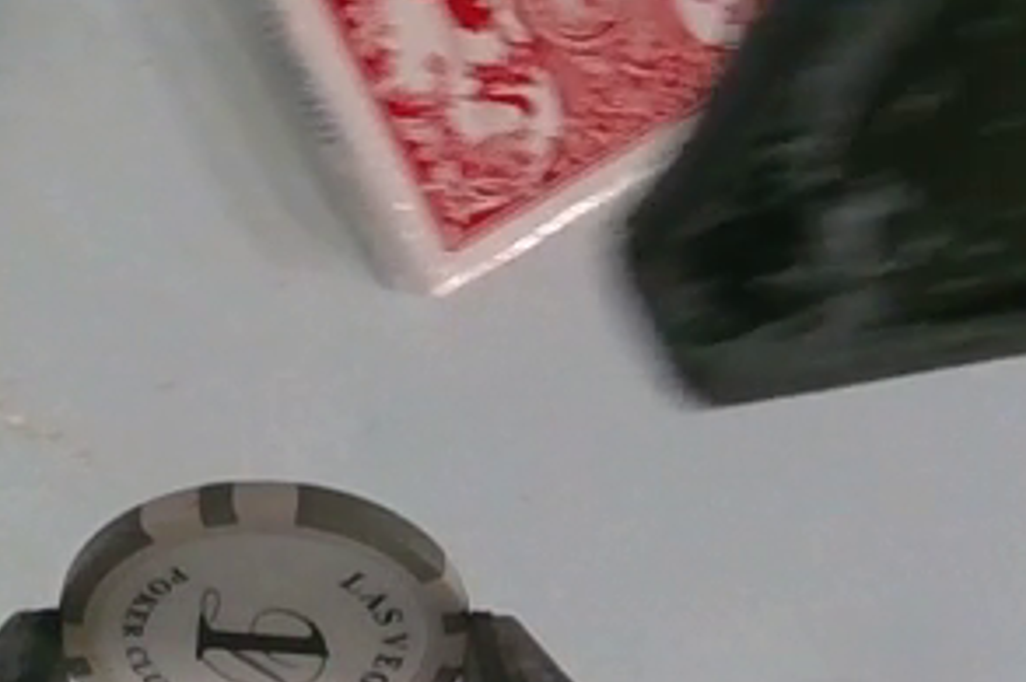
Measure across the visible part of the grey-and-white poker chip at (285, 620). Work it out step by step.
Real size: about 3.8 cm
Endpoints: (61, 620), (463, 620)
Apparent size = 463 - 61 = 402 px
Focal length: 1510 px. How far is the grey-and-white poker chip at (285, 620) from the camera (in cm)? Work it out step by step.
Depth = focal length * real size / apparent size = 1510 * 3.8 / 402 = 14.3 cm
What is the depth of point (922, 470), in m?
0.287
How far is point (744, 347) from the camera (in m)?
0.077
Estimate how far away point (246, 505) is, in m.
0.134
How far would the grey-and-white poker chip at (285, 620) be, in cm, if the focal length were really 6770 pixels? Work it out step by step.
Depth = focal length * real size / apparent size = 6770 * 3.8 / 402 = 64.0 cm
